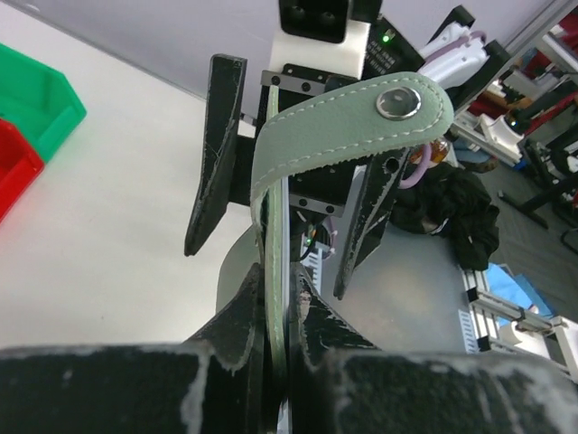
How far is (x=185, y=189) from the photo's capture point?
0.640 m

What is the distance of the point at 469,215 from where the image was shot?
0.916 meters

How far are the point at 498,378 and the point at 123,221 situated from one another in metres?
0.580

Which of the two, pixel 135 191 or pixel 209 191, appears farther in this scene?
pixel 135 191

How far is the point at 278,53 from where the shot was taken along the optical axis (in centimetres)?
25.3

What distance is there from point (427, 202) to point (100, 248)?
0.672 m

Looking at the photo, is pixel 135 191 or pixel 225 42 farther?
pixel 225 42

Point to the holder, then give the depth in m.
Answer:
(277,226), 0.102 m

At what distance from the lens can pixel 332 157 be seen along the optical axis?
8.7cm

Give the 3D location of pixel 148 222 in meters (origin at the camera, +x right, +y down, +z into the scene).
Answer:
(-0.207, 0.009, 0.572)

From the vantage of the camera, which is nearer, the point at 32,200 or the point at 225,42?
the point at 32,200

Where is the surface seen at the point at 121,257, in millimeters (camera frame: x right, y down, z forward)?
(-227, 54, 523)

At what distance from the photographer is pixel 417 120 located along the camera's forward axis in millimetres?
82

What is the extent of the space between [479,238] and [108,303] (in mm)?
806

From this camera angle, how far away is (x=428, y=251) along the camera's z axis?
0.878 m

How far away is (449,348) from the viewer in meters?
0.742

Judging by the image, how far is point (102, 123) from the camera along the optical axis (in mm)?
628
